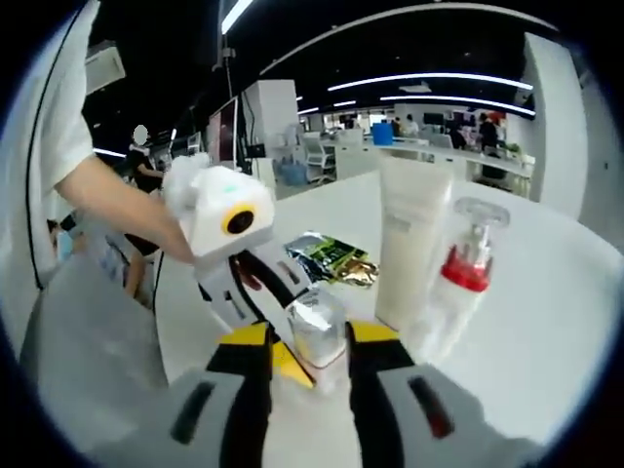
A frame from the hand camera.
Which one is closer to the lens, pixel 167,175 or pixel 378,264, in this image?
Pixel 167,175.
What's the depth to pixel 231,284?
Around 0.153 m.
closer to camera: pixel 227,204 or pixel 360,138?
Pixel 227,204.
If I'm looking through this camera, how far away is pixel 302,321?
Around 0.105 m.
Depth to pixel 430,216, please.
Around 0.118 m.
From pixel 430,216, how far is pixel 302,321?
Around 0.103 m.
How far would I have to move to get from pixel 231,284 to pixel 360,138 in a straight line?
Around 3.165 m.
